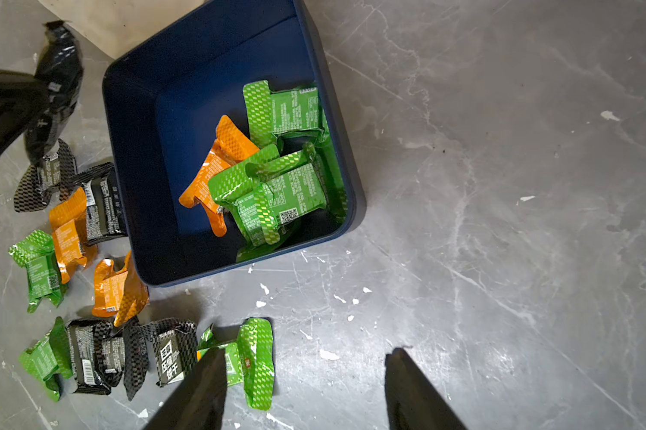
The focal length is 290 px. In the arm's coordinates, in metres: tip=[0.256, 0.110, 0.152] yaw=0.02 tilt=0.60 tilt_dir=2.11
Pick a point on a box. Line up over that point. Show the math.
Box: at (219, 19)
Where the gripper would land: (358, 273)
Error right in the picture ~ -0.111 m
Error up in the picture ~ 0.197 m
Picture right, in the arm's axes = (cos(yaw), sin(yaw)) = (cos(0.02), sin(0.02)) = (1.000, 0.020)
Picture up, in the arm's axes = (-sin(yaw), cos(yaw)) = (-0.020, 1.000)
Move = error right * picture right + error up * picture up = -0.111 * (1.000, 0.020) + 0.197 * (-0.020, 1.000) = (-0.115, 0.195) m
Target = tip + move = (0.256, 0.110) + (-0.115, 0.195) = (0.141, 0.305) m
Length of the move = sqrt((-0.115)**2 + 0.195**2) = 0.226 m
Lined up before moving (within 0.02 m)? 0.226 >= 0.02, so no
